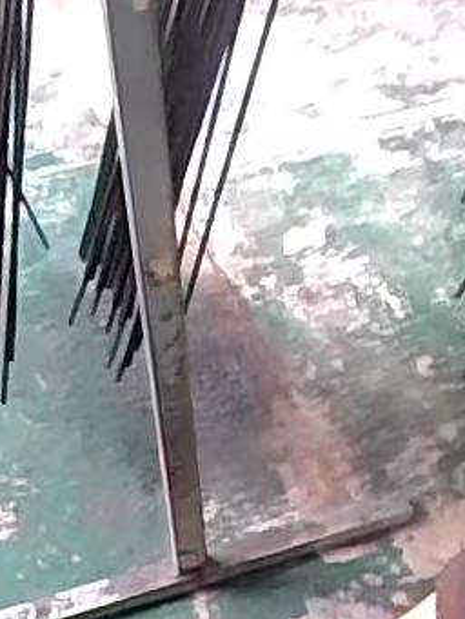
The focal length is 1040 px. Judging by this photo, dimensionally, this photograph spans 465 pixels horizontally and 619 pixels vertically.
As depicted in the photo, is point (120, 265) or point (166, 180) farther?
point (120, 265)

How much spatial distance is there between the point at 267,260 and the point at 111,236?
0.784 meters

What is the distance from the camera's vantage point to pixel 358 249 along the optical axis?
271.8 cm

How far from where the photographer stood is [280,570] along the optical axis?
1.857 metres

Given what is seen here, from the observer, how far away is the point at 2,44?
5.805 ft

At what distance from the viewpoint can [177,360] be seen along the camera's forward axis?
5.168ft

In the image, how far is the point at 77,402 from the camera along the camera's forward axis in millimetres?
2334

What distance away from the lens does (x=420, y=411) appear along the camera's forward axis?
2193 mm

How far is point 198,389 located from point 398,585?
0.601 m

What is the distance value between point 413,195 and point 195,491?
1.308 m

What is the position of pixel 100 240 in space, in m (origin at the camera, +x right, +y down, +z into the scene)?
(-0.259, -0.135, 2.055)

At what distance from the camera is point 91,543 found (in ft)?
6.369

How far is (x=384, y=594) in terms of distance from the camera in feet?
6.003

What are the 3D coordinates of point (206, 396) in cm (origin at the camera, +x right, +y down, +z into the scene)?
(-5.6, 18.5, 221.5)

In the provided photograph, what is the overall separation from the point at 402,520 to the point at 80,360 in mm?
853

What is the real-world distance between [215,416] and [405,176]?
3.467ft

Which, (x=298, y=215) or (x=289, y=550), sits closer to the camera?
(x=289, y=550)

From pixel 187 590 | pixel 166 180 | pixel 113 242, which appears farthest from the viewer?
pixel 113 242

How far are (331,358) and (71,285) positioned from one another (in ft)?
2.466

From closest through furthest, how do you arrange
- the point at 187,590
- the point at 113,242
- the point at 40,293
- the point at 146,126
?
1. the point at 146,126
2. the point at 187,590
3. the point at 113,242
4. the point at 40,293

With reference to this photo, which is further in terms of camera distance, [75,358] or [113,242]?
[75,358]

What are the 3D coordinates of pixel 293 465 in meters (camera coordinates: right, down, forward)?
(0.121, 0.313, 2.091)

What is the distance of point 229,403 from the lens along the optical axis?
220.0cm
